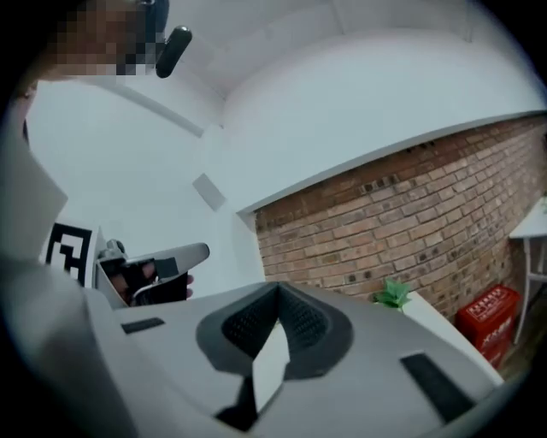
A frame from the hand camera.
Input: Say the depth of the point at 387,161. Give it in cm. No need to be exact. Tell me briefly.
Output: That's 54 cm.
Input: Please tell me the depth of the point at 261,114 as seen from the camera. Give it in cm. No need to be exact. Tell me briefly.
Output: I'd estimate 85 cm.
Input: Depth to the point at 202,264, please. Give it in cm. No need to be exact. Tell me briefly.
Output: It's 63 cm away.
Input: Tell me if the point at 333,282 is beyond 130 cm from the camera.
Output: No
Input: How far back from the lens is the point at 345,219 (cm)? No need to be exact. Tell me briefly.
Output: The point at 345,219 sits about 62 cm away.
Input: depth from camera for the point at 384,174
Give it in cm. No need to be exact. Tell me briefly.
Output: Roughly 55 cm from the viewpoint.
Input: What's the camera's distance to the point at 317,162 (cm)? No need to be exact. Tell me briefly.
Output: 58 cm or so.
